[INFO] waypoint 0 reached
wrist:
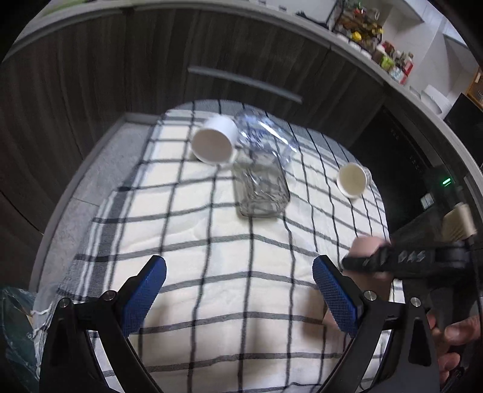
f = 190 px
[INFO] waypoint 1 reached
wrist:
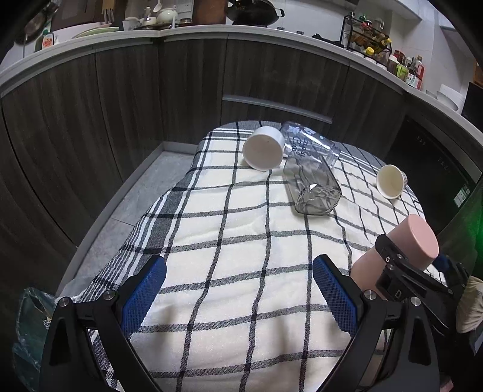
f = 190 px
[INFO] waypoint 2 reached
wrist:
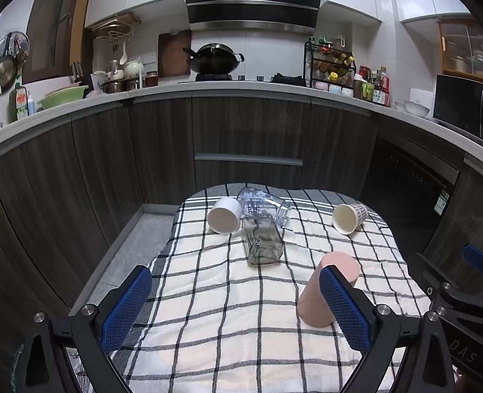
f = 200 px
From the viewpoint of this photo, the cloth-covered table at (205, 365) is 0.200 meters away.
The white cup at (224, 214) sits 0.429 meters from the camera.
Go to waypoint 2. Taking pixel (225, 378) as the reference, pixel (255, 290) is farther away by 0.138 meters.
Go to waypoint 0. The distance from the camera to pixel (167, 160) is 0.287 meters.
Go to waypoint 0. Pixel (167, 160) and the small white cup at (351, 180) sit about 0.372 meters from each other.
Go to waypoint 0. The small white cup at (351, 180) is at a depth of 0.351 meters.
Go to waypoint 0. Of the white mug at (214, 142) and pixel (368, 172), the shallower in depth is the white mug at (214, 142).
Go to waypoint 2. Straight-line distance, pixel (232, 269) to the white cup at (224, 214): 0.120 meters.
